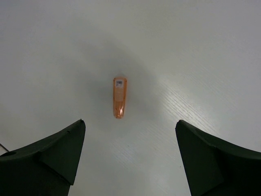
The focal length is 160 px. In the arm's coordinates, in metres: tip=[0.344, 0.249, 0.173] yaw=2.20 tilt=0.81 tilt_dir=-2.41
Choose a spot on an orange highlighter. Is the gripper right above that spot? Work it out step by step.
Orange highlighter: at (119, 98)
Going straight down, the gripper lands at: (141, 105)
Offset right in the picture ≈ -0.044 m
Offset up in the picture ≈ 0.015 m
Picture right, in the arm's axes = (cos(yaw), sin(yaw)) = (cos(2.20), sin(2.20)) = (-0.589, 0.808)
Picture up, in the arm's axes = (-sin(yaw), cos(yaw)) = (-0.808, -0.589)
Move = offset right × picture right + offset up × picture up = -0.044 × (-0.589, 0.808) + 0.015 × (-0.808, -0.589) = (0.014, -0.044) m
Goal = tip + move = (0.344, 0.249) + (0.014, -0.044) = (0.358, 0.205) m
Length of the move = √(0.014² + (-0.044)²) = 0.046 m
Lined up (within 0.02 m)? 0.046 ≥ 0.02, so no
